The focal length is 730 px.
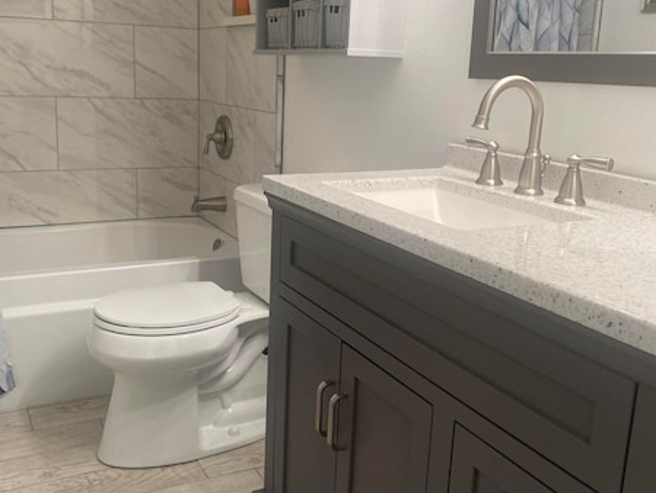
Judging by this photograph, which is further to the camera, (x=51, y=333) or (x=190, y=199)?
(x=190, y=199)

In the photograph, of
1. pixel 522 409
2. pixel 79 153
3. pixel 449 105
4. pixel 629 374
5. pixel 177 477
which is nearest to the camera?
pixel 629 374

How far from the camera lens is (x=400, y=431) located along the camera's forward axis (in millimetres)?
1209

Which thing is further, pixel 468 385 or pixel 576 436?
pixel 468 385

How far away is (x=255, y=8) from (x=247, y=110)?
0.56 meters

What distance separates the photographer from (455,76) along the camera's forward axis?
1771mm

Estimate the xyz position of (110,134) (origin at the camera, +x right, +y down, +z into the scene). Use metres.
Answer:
(-0.99, -0.51, 3.29)

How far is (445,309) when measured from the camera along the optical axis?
3.42 feet

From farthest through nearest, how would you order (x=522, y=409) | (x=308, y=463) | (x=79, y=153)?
1. (x=79, y=153)
2. (x=308, y=463)
3. (x=522, y=409)

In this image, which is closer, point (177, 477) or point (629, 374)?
point (629, 374)

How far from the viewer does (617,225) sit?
1.20m

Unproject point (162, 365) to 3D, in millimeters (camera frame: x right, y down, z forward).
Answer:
(-467, 335, 2062)

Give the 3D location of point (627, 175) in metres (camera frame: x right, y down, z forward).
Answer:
(0.56, -0.13, 1.38)

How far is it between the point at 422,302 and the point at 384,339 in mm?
141

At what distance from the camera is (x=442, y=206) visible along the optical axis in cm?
157

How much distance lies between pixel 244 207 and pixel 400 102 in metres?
0.70

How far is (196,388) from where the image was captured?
2231 millimetres

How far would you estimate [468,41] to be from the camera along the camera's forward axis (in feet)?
5.67

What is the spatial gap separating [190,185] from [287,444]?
7.04 feet

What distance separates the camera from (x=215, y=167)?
331 cm

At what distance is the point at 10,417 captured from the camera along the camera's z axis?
7.95 feet

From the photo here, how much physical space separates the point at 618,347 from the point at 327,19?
138 centimetres

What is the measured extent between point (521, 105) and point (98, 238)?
2.28m
